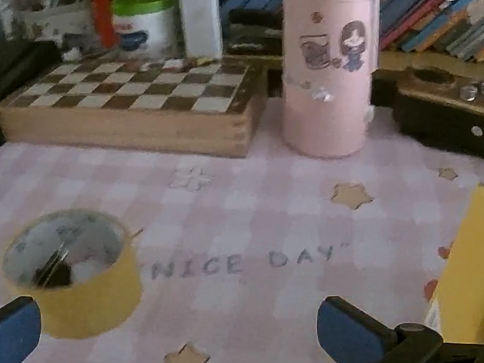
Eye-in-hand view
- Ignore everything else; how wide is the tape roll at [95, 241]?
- 8.1 centimetres
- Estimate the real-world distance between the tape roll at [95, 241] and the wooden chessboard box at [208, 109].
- 17.6 centimetres
